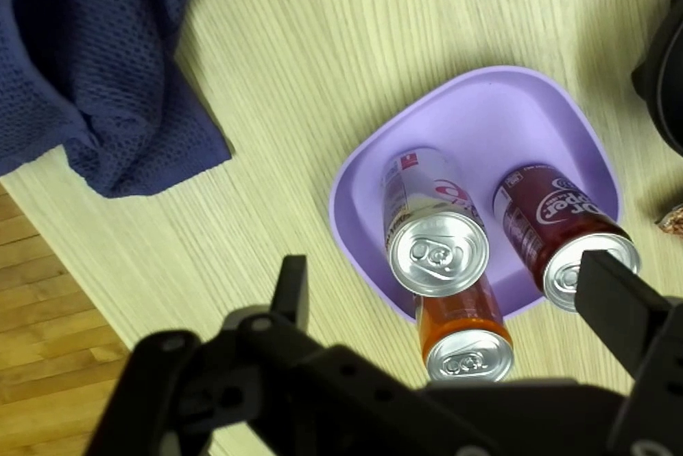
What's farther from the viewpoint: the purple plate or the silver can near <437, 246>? That's the purple plate.
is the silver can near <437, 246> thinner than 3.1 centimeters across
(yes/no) no
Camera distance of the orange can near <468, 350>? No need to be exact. Looks like 30 centimeters.
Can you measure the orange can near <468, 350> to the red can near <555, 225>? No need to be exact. Approximately 9 centimeters.
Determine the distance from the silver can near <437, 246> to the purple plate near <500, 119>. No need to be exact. Just about 13 centimeters.
